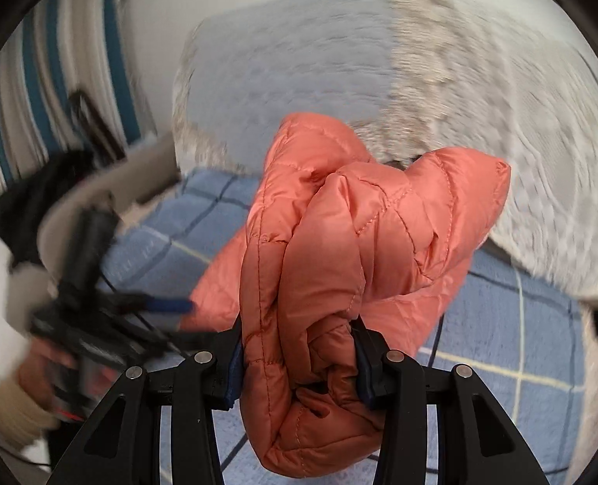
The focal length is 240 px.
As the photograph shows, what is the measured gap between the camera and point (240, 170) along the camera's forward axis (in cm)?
57.1

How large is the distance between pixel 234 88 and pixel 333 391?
615 millimetres

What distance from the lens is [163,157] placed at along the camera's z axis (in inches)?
26.31

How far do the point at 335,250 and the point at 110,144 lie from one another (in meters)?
1.076

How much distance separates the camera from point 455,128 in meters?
0.323

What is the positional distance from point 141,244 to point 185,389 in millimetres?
483

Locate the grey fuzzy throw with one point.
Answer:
[472, 87]

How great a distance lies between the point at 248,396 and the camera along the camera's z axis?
8.3cm

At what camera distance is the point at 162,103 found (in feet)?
3.353

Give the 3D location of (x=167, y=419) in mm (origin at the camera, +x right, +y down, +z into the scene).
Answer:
(-161, 215, 197)

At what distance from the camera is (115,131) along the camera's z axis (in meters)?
0.974

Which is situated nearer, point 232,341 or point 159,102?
point 232,341

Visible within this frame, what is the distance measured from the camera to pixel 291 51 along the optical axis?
14.99 inches

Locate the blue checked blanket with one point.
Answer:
[511, 339]

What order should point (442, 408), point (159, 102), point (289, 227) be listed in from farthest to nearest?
1. point (159, 102)
2. point (289, 227)
3. point (442, 408)

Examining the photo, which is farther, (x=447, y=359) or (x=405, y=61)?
(x=405, y=61)

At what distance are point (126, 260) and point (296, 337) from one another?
0.463 m

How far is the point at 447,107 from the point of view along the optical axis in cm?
31.6

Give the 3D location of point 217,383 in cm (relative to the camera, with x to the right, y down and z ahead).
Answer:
(-2.7, 4.7, 6.6)
